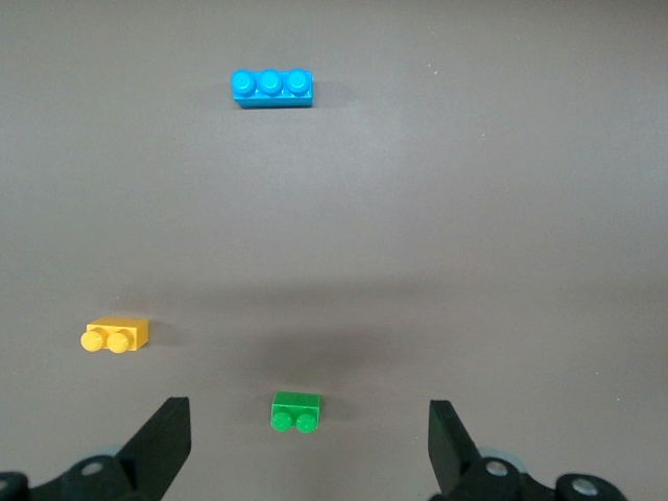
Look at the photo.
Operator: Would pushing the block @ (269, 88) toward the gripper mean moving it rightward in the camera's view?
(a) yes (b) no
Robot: (a)
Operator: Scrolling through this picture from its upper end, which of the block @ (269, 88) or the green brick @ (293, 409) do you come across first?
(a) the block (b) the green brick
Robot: (a)
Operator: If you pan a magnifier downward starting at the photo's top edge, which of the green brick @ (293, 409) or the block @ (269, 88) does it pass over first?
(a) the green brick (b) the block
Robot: (b)
